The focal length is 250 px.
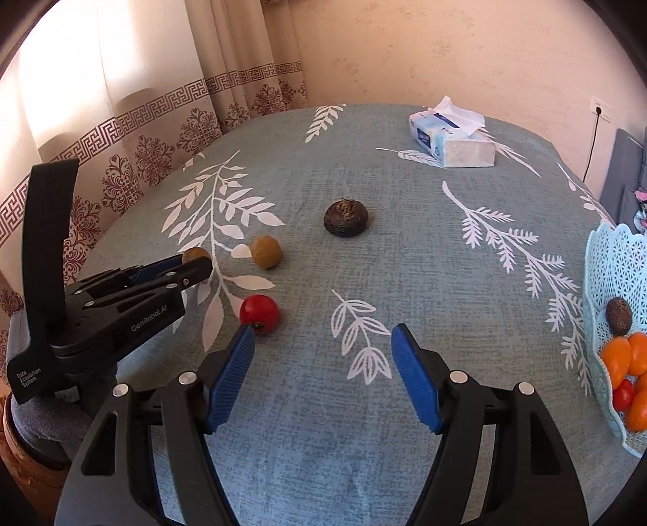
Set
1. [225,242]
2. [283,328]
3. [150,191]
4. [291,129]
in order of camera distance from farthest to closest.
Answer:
[291,129] → [150,191] → [225,242] → [283,328]

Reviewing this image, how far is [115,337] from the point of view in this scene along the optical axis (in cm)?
8.4

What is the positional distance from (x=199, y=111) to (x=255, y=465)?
2.174 ft

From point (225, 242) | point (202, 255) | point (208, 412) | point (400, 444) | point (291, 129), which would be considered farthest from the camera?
point (291, 129)

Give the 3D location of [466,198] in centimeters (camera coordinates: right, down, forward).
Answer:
(16.2, -7.4, 23.6)

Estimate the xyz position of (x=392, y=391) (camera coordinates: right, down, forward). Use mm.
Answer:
(43, 75, 131)

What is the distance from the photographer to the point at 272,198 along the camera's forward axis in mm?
289

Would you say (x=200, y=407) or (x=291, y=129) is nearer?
(x=200, y=407)

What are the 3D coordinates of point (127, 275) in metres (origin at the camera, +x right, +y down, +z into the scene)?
(-0.157, 0.008, 0.158)

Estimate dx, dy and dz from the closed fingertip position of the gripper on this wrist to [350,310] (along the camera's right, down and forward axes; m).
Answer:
(0.020, -0.004, 0.046)

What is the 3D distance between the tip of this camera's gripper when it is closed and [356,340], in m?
0.040

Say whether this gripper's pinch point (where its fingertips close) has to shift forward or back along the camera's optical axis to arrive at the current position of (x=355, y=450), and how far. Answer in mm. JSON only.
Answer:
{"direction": "back", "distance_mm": 20}

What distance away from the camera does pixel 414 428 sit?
0.367ft

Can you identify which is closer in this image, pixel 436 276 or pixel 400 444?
pixel 400 444

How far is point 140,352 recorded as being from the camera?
6.57 inches

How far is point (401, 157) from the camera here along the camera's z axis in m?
0.314

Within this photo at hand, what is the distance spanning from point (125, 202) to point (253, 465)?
0.473 m

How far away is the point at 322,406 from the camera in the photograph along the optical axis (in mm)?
131

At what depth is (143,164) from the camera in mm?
418

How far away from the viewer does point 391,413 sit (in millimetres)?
121

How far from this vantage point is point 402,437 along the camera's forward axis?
109 millimetres

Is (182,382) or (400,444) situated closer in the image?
(182,382)

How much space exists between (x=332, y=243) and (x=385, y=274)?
58 millimetres

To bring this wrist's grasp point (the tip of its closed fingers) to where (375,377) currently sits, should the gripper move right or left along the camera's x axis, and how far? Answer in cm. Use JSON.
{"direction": "right", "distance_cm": 3.2}

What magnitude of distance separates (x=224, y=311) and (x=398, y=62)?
1114mm

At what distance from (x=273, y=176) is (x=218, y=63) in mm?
463

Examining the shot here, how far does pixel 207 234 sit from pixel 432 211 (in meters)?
0.248
